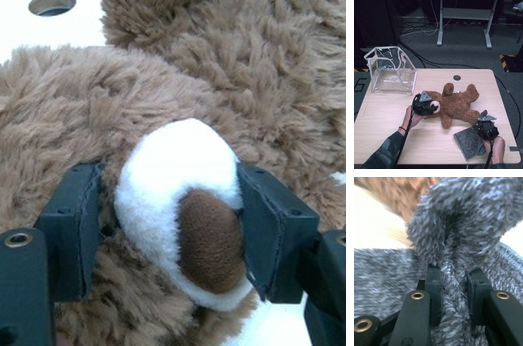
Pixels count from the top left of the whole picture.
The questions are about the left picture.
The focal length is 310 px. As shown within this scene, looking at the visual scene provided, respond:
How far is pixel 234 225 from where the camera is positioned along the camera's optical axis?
87 mm

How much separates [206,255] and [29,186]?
0.173 feet

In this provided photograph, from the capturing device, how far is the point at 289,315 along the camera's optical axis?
157 mm

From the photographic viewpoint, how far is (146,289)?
88mm

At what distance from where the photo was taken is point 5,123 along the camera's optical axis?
0.290 ft

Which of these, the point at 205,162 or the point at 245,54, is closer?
the point at 205,162

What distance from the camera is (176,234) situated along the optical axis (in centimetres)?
8.2

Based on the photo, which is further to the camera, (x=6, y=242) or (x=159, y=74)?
(x=159, y=74)

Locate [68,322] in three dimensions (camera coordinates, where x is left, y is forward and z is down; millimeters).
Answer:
(28, 82, 41)

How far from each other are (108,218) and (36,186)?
0.02 metres

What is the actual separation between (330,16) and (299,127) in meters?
0.04

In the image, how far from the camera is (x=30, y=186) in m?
0.09

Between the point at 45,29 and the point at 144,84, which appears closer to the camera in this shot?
the point at 144,84

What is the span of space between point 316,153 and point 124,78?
0.261 feet

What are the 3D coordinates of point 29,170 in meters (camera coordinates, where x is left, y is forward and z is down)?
(0.041, 0.086, -0.001)

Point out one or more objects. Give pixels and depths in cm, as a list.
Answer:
- brown nose (209, 238): 8.3 cm
- white muzzle (178, 195): 8.2 cm

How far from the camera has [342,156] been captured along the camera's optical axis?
13.2cm

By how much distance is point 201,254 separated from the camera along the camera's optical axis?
8.2cm
